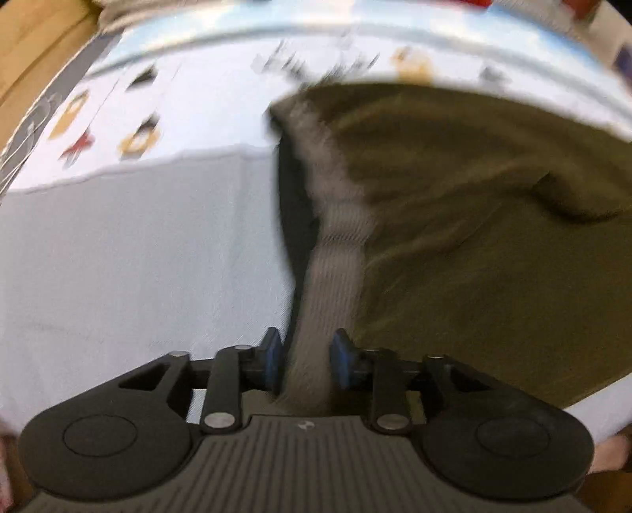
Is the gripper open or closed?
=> Partly open
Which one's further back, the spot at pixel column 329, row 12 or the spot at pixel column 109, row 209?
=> The spot at pixel column 329, row 12.
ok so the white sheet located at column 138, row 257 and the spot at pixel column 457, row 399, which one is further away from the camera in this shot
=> The white sheet located at column 138, row 257.
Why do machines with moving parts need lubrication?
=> Lubrication reduces friction and wear between the moving parts.
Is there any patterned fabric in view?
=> Yes, the pale fabric near the top has small printed figures on it.
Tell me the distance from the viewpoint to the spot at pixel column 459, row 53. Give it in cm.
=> 42.4 centimeters.
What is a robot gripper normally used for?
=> Grasping and moving objects
